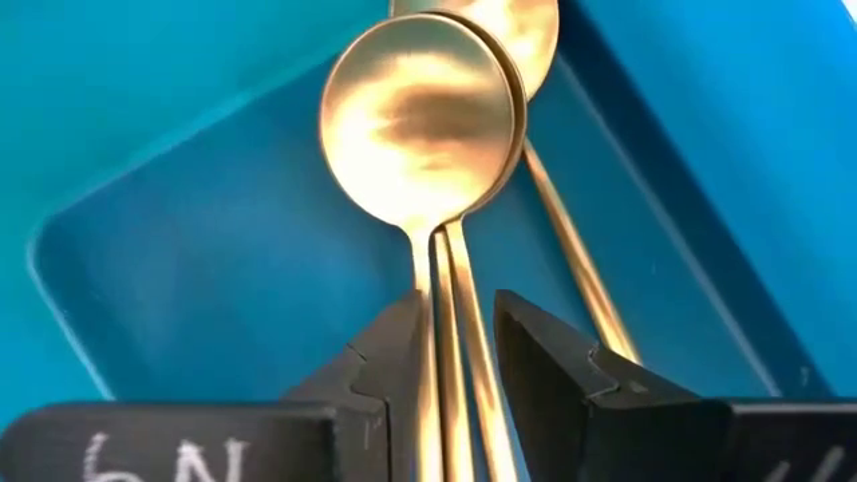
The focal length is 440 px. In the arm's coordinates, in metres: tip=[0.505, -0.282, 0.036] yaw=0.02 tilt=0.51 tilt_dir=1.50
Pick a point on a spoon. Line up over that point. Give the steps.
Spoon: pixel (418, 113)
Going straight down, the gripper lands at: (460, 309)
Error right in the picture: about -0.013 m
Error up in the picture: about 0.049 m
Picture right, in the arm's axes = (cos(yaw), sin(yaw)) = (cos(0.02), sin(0.02)) = (1.000, 0.020)
Picture up, in the arm's axes = (-sin(yaw), cos(yaw)) = (-0.020, 1.000)
Move = error right * picture right + error up * picture up = -0.013 * (1.000, 0.020) + 0.049 * (-0.020, 1.000) = (-0.014, 0.049) m
Target = tip + move = (0.505, -0.282) + (-0.014, 0.049) = (0.491, -0.233) m
Length of the move = sqrt((-0.014)^2 + 0.049^2) = 0.051 m
Lined up before the move (within 0.02 m)? 0.051 >= 0.02, so no
